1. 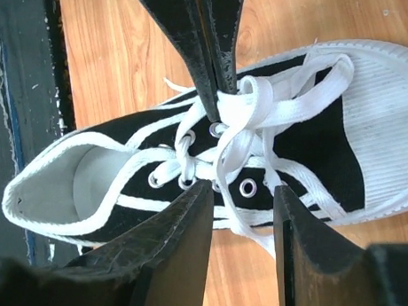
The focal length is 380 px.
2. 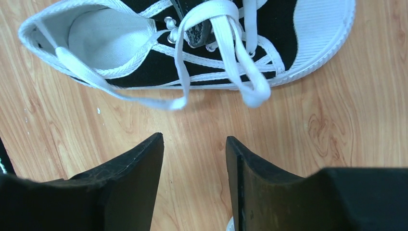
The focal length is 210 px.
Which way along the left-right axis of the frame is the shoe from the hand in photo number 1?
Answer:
right
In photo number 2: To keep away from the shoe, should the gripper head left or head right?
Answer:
right
